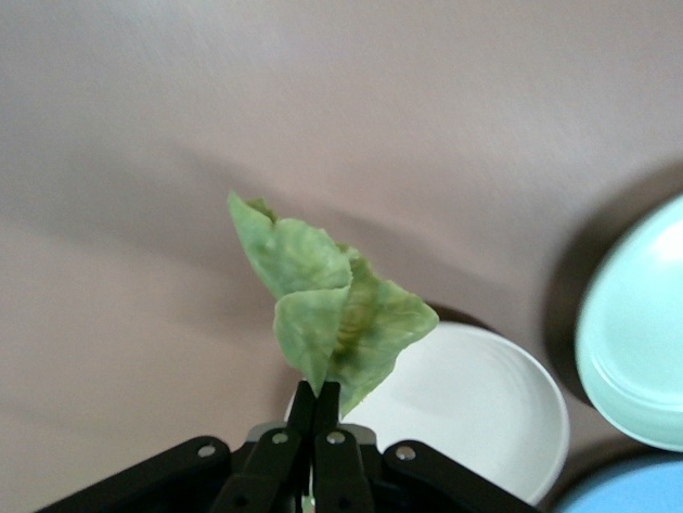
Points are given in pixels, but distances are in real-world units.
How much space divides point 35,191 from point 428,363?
27.6cm

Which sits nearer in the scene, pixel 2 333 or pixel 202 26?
pixel 202 26

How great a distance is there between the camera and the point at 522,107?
0.24 metres

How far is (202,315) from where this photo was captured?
0.946 feet

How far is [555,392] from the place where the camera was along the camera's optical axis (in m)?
0.27

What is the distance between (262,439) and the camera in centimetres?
12.2

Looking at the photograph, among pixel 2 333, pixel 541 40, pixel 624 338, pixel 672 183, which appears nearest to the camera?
pixel 541 40

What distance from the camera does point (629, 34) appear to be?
0.22 m

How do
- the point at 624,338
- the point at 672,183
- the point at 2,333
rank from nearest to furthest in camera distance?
the point at 672,183, the point at 624,338, the point at 2,333

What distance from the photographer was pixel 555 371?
0.958ft

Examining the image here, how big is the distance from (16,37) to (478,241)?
0.29 meters

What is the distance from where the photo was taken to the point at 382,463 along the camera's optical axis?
0.11 metres

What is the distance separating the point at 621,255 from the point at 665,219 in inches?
1.20

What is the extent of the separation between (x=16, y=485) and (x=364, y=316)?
37.5 centimetres

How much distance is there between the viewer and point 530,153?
245 mm

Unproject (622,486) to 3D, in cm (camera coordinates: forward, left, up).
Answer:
(30.1, -20.5, -16.8)

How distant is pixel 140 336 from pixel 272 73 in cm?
19.9

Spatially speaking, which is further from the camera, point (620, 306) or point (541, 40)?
point (620, 306)

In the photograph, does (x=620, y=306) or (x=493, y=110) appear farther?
(x=620, y=306)

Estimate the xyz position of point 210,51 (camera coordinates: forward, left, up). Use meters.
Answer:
(0.233, 0.072, 0.114)

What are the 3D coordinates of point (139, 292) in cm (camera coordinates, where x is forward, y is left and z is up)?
(28.4, 13.7, -2.4)

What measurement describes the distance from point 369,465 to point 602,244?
0.22m

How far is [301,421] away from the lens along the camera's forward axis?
0.435ft
